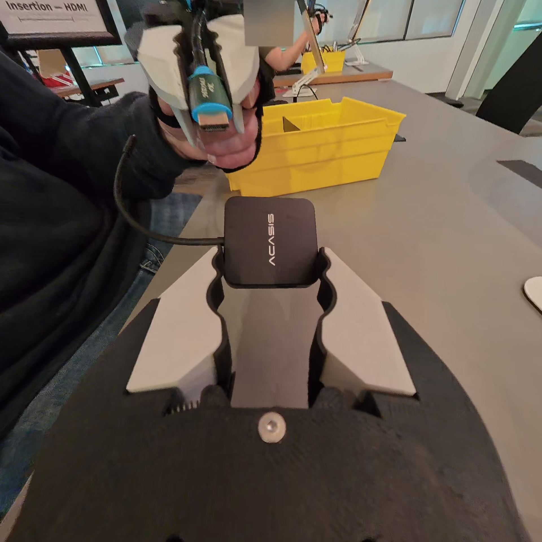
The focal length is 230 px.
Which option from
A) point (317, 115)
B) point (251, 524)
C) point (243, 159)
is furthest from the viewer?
point (317, 115)

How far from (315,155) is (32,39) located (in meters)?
0.663

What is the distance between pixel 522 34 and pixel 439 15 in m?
1.239

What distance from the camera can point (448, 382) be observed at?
2.47 inches

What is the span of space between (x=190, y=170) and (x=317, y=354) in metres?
2.697

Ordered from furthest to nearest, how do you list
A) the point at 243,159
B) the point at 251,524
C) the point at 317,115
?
the point at 317,115 > the point at 243,159 > the point at 251,524

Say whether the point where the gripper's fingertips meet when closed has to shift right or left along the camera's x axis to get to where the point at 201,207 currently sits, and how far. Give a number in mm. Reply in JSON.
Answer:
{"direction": "left", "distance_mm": 123}

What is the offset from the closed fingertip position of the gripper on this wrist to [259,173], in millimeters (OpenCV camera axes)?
(-19, -142, 215)

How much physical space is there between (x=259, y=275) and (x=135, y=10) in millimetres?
4168

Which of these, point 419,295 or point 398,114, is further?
point 398,114

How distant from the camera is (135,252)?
0.317 metres

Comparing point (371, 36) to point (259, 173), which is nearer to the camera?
point (259, 173)

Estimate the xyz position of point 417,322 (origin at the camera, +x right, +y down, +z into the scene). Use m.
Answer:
(0.140, 0.049, 0.217)

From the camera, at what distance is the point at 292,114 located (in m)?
0.495

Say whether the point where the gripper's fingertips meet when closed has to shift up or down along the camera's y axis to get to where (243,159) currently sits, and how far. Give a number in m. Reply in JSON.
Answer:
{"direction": "up", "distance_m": 0.097}

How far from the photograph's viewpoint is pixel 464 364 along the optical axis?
0.187 m

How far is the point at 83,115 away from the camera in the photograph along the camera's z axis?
0.296 m

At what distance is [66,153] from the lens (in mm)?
303

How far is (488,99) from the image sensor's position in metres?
1.016

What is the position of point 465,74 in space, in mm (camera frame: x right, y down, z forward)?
(3079, -3114, 3607)

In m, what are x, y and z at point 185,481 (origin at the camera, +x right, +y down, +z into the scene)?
(-0.016, 0.039, 0.042)

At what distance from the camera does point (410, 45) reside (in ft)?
11.934

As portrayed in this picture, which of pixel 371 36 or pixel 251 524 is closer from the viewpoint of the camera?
pixel 251 524

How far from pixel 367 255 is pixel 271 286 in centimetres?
19.8

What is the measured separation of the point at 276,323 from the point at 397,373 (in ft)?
0.543

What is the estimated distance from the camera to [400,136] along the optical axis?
0.615 m

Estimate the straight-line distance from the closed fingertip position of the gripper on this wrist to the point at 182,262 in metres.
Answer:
0.190
